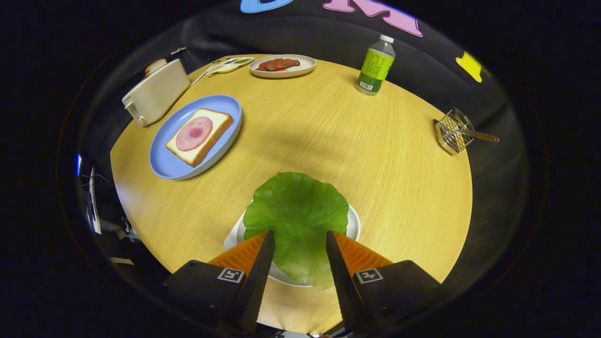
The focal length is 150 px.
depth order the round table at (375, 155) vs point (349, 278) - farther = round table at (375, 155)
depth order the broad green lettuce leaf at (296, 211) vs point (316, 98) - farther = point (316, 98)
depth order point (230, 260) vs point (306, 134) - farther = point (306, 134)
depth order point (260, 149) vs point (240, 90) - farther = point (240, 90)
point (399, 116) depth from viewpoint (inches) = 11.1
